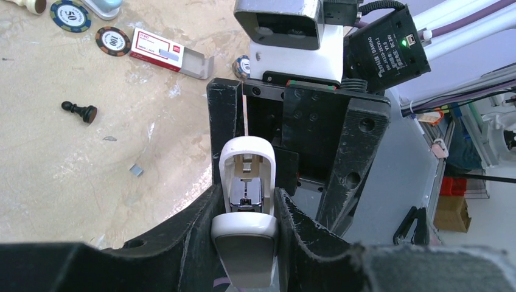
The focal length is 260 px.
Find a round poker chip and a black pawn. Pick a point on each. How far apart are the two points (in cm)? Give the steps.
Round poker chip: pixel (112, 39), depth ~ 33.5 cm
Black pawn: pixel (86, 112), depth ~ 29.0 cm
Offset across the image ~ 10.2 cm
Depth offset = 33.5 - 29.0 = 4.5 cm
Straight-line distance = sqrt(offset across the image**2 + depth offset**2) = sqrt(10.2**2 + 4.5**2) = 11.1 cm
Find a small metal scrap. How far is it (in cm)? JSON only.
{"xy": [137, 170], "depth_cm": 32.8}
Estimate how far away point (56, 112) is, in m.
0.29
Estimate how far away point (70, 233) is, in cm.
27.7
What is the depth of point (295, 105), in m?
0.16
